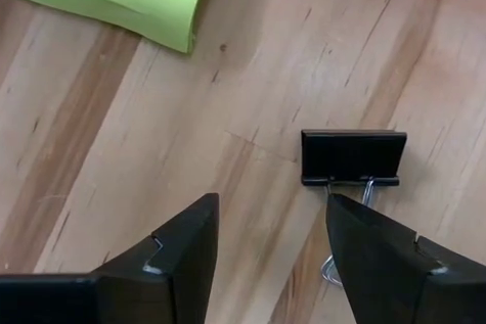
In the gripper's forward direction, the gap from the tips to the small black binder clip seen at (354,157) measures 0.3 in.
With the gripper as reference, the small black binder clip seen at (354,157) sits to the right.
